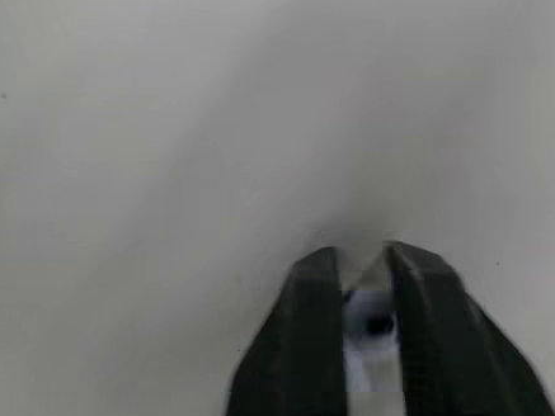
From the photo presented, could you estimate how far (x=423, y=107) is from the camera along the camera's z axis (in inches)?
3.51

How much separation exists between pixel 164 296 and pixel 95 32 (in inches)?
2.02

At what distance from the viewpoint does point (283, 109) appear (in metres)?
0.09

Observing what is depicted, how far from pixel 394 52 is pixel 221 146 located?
0.04 metres

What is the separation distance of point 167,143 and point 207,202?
0.01 metres

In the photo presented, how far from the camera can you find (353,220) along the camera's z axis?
0.317ft

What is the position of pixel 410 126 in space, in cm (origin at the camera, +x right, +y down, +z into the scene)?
(2.5, -1.5, 9.0)

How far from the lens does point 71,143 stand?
0.09 metres

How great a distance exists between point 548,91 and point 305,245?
0.05m

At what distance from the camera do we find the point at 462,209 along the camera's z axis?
0.308 feet

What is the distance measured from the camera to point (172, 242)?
10.0 cm

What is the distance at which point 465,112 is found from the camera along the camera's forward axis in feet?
0.29

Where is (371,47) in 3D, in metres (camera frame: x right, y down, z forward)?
(0.017, -0.029, 0.088)

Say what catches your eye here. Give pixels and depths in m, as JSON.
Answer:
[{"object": "small white earbud", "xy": [365, 320], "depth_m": 0.098}]

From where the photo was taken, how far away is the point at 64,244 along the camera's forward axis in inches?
3.99
